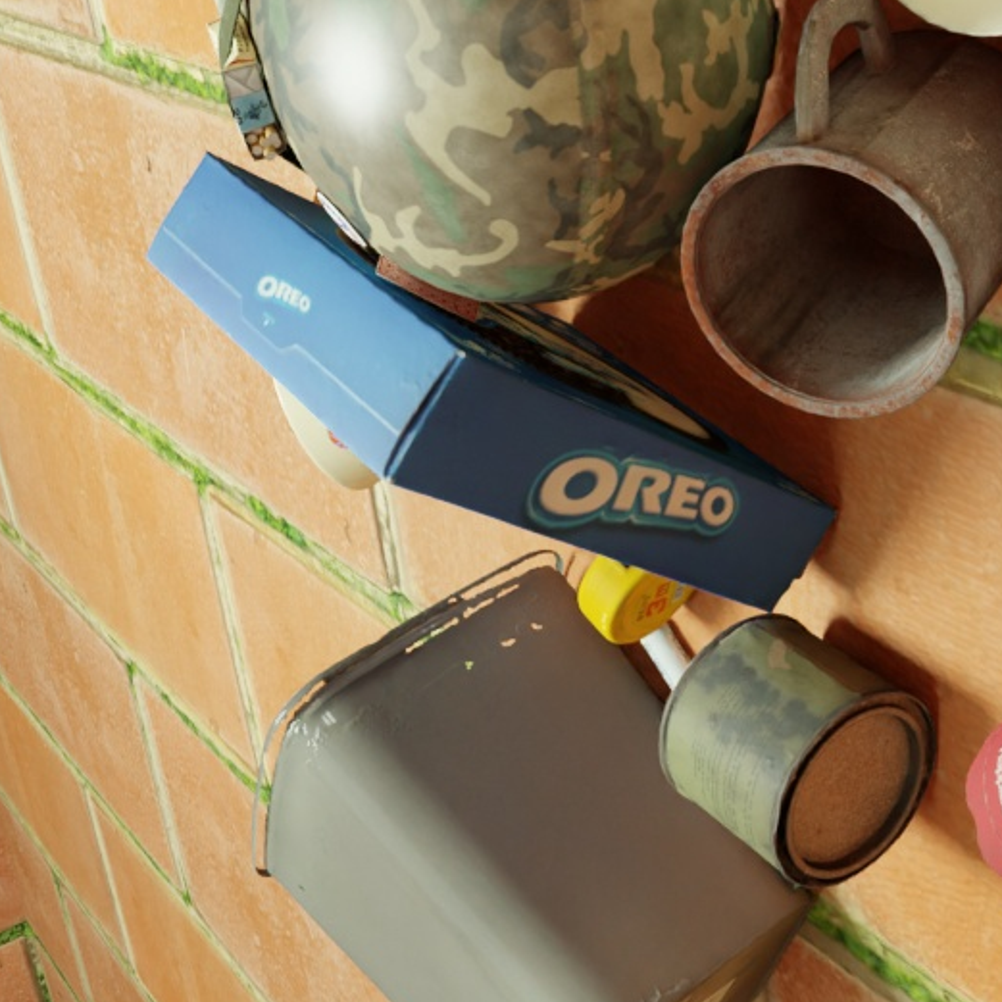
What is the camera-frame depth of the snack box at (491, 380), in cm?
72.3
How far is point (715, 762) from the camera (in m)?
0.845
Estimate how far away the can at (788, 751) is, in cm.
73.2
